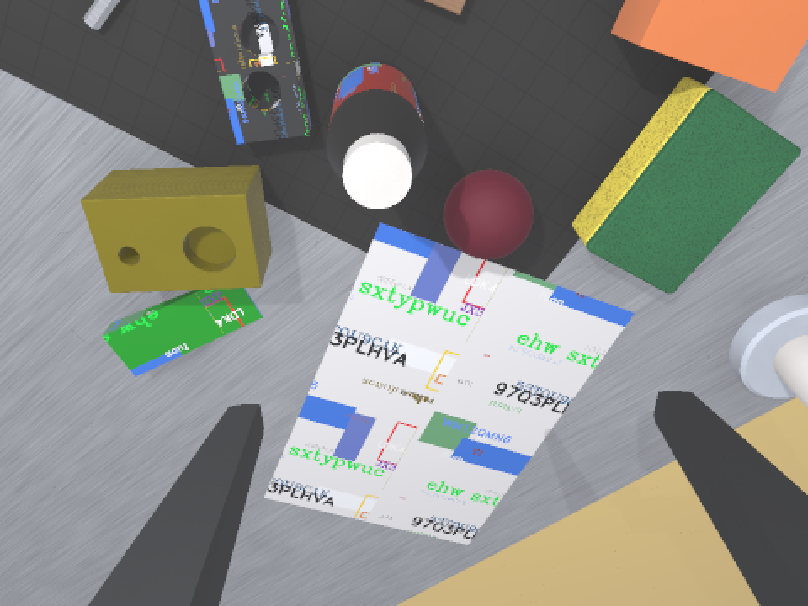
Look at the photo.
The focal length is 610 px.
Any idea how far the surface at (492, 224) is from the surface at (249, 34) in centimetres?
18
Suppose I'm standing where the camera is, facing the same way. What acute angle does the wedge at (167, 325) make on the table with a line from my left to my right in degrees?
22
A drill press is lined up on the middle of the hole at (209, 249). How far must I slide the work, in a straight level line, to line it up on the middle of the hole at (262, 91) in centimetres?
9
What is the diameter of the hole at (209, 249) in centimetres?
3
